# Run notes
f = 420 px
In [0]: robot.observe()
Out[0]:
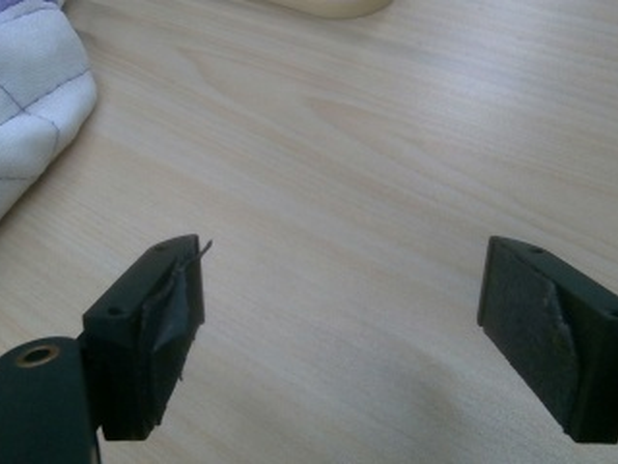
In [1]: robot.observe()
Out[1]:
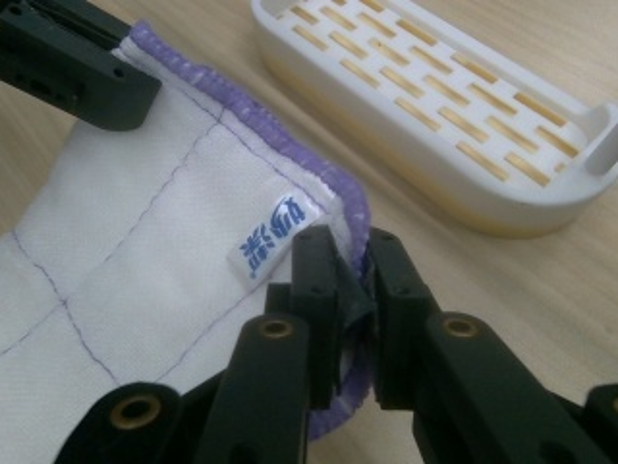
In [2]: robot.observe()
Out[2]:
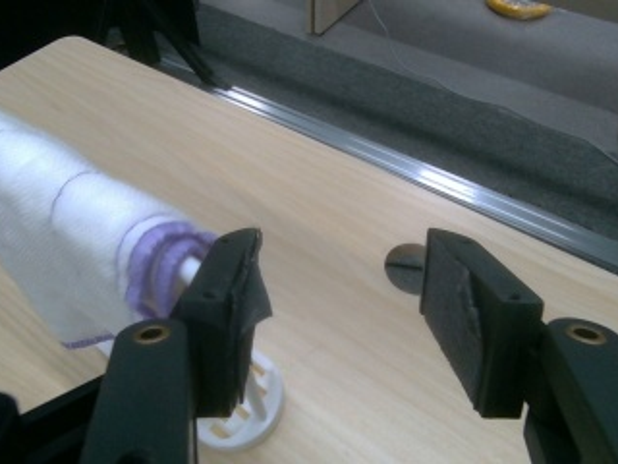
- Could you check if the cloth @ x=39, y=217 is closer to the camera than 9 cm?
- nope
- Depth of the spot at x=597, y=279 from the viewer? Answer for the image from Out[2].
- 34.4 cm, roughly.
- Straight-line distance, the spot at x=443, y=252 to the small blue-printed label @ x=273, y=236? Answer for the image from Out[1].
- Around 8.0 cm.
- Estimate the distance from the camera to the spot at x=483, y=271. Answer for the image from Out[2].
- About 8.0 cm.
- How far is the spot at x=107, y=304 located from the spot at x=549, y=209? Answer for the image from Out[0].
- I get 15.5 cm.
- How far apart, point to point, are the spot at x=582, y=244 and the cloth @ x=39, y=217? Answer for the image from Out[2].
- They're about 124.3 cm apart.
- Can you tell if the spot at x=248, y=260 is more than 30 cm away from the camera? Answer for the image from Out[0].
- nope
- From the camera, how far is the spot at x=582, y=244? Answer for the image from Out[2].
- About 109.3 cm.
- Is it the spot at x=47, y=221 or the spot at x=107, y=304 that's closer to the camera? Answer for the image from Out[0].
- It looks like the spot at x=107, y=304 is nearer.
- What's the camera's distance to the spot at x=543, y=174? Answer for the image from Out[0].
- Its depth is about 16.8 cm.
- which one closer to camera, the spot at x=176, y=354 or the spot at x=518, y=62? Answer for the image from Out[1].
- Looks like the spot at x=176, y=354.
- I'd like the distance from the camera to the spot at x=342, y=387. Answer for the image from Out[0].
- I'd say 12.8 cm.
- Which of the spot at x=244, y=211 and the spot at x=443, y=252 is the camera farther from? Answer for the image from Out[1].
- It would be the spot at x=443, y=252.
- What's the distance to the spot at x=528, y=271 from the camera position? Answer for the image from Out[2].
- Estimated at 34.8 cm.
